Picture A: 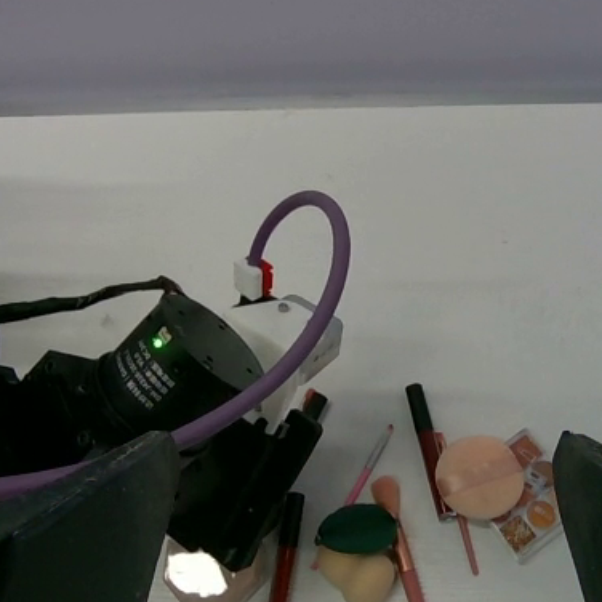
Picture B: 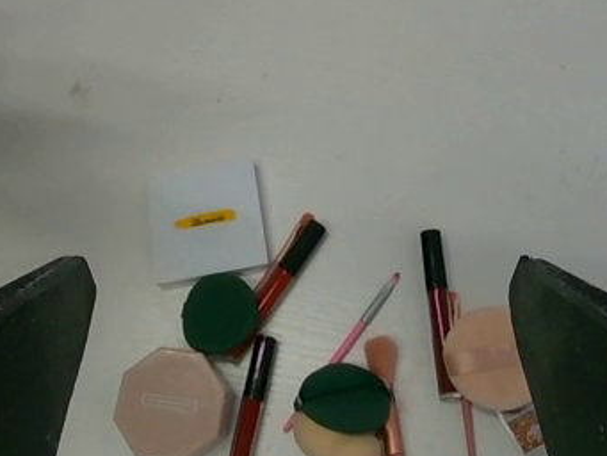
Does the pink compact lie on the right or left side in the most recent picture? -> left
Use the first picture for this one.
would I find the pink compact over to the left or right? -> right
